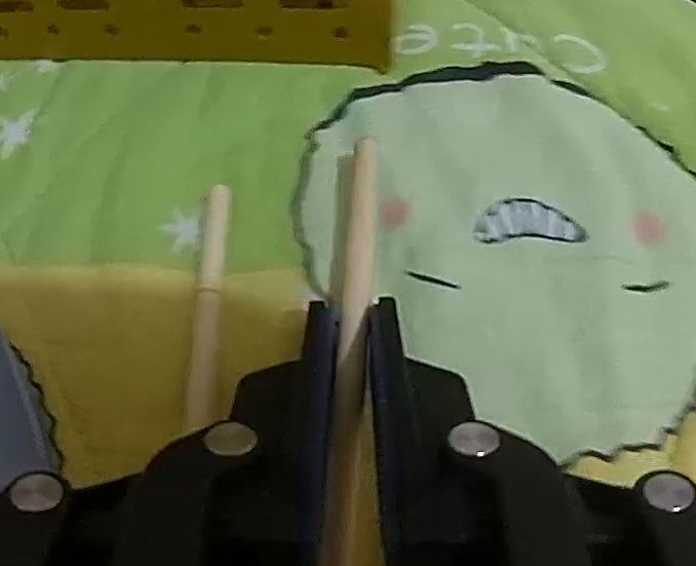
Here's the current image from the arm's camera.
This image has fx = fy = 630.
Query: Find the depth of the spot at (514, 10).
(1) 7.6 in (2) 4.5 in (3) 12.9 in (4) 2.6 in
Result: (1)
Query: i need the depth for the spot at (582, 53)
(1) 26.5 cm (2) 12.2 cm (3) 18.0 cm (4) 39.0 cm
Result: (3)
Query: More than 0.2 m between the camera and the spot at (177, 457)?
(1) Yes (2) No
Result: (2)
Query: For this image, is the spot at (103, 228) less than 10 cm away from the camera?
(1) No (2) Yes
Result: (1)
